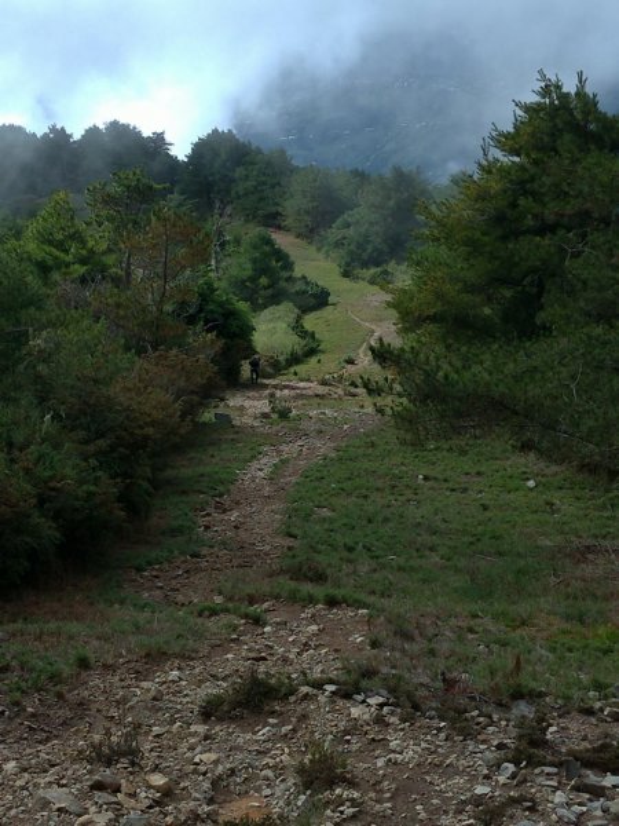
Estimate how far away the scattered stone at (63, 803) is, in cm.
571.5
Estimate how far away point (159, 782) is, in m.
6.066
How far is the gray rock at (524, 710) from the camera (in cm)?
716.4
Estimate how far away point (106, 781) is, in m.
5.980
